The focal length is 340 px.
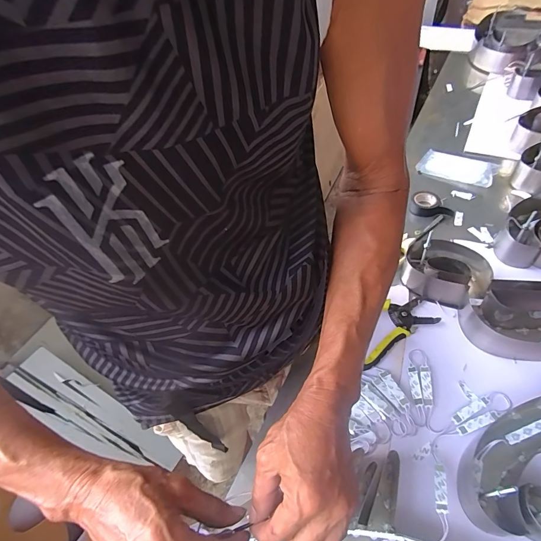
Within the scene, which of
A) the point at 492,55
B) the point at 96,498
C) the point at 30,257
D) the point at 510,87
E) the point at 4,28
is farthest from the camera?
the point at 492,55

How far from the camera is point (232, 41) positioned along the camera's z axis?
18.3cm

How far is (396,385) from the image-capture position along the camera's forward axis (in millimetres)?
439

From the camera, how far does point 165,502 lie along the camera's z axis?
24.5cm

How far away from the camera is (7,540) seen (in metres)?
0.842

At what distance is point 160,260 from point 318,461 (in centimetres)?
18.5

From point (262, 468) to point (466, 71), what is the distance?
1.339 meters

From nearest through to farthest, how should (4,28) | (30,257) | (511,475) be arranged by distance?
(4,28) → (30,257) → (511,475)

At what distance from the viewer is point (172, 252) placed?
244 millimetres

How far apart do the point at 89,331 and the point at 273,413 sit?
276 mm

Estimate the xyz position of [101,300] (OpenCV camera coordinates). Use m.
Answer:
(-0.116, 0.024, 0.249)

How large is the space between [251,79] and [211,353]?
0.697 ft

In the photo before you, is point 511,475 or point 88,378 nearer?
point 511,475

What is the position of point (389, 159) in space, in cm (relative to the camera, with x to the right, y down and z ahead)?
(10.6, -9.4, 30.7)

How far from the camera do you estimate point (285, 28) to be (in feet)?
0.611

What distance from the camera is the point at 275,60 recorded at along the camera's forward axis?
199 millimetres

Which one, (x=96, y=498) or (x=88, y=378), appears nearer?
(x=96, y=498)

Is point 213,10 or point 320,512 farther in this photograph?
point 320,512

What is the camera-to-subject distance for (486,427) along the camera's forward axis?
0.387m

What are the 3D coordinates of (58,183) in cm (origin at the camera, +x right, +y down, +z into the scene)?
(-10.1, -4.0, 18.2)

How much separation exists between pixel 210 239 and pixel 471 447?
0.396 metres

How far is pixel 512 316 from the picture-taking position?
0.484 meters

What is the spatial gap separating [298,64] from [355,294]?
18.4 cm
